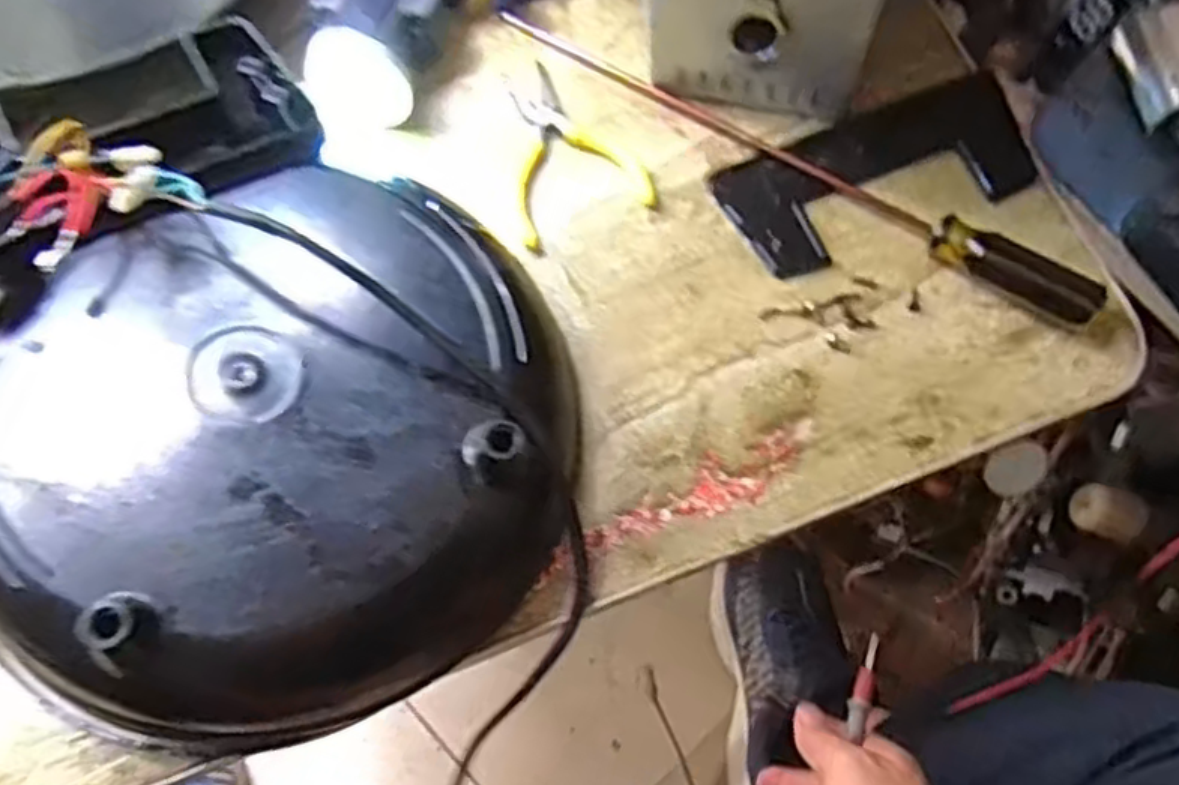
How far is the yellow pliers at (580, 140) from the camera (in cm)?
54.0
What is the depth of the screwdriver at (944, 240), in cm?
52.1
